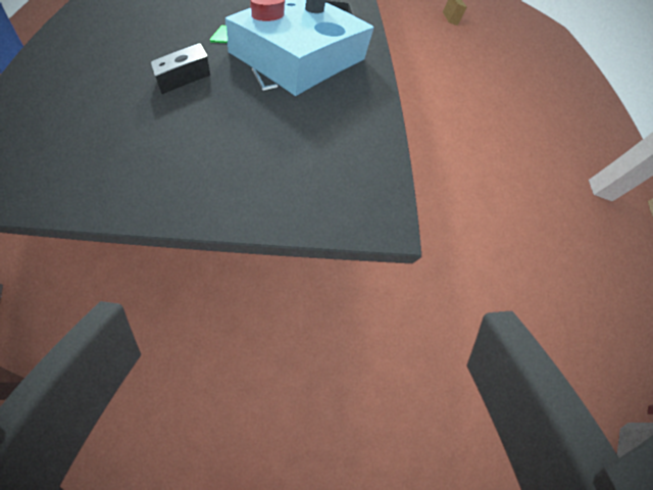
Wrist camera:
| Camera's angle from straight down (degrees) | 21° |
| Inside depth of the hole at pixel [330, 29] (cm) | 1.9 cm |
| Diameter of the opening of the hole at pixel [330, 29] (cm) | 4.4 cm |
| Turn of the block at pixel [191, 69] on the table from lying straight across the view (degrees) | 31° |
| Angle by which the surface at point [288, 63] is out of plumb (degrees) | 0° |
